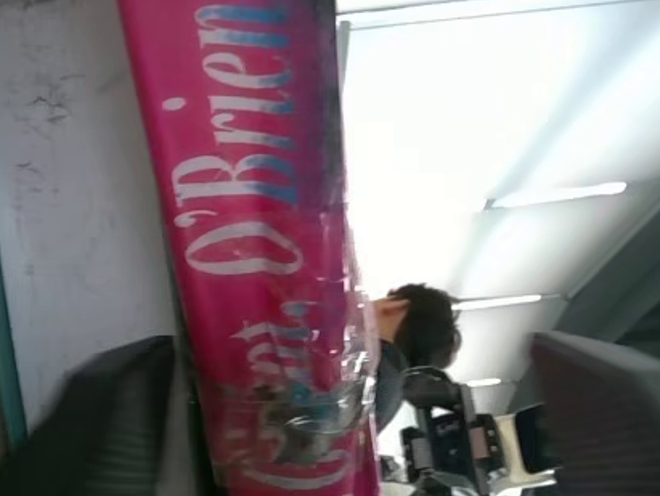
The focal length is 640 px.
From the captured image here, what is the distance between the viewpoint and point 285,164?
8.3 cm

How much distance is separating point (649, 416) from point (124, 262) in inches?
3.18

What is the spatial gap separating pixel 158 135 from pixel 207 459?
52 millimetres

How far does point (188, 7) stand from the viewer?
7.8cm

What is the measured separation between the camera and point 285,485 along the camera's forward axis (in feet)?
0.317

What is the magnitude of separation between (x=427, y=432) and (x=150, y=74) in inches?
13.39

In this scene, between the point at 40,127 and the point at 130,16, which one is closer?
the point at 130,16

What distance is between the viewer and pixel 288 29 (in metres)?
0.080

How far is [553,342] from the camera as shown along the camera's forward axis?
96 mm

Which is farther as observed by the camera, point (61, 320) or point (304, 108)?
point (61, 320)

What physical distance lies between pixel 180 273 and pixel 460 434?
32.8 centimetres

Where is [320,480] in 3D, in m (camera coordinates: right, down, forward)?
(-0.002, 0.037, 0.096)

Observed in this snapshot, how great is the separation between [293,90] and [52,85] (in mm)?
49

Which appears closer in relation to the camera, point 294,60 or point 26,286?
point 294,60

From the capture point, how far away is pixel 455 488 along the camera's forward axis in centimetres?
40.4

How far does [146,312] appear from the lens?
0.105m

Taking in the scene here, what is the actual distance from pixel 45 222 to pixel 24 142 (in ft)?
0.046

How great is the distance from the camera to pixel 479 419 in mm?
389

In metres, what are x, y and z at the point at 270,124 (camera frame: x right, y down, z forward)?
(-0.008, -0.016, 0.082)

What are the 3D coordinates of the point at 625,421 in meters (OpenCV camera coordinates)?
(0.037, 0.022, 0.079)

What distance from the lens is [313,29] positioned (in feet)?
0.262
